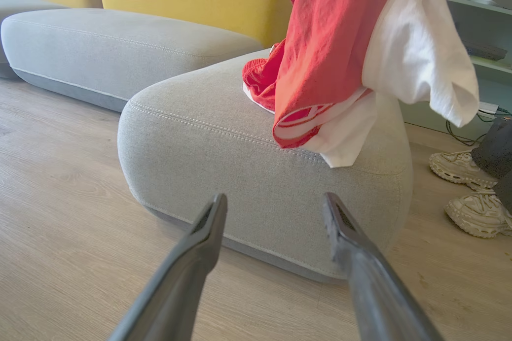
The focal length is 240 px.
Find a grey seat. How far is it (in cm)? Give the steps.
Pixel: (199, 149)
Endpoints: (128, 102), (407, 210)
Size in the image = √((407 - 128)² + (210 - 102)²) = 299 px
Actual size ≈ 51.9 cm
Depth = focal length × actual size / size in the image = 240 × 51.9 / 299 = 41.7 cm
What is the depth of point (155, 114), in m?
0.419
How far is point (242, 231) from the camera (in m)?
0.462
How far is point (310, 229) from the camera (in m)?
0.402
